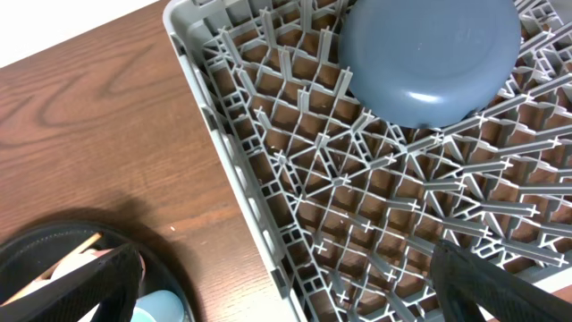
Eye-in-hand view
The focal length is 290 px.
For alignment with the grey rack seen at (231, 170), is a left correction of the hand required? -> Yep
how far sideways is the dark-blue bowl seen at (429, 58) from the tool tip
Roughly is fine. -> Right 15 centimeters
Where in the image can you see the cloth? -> Cloth not found
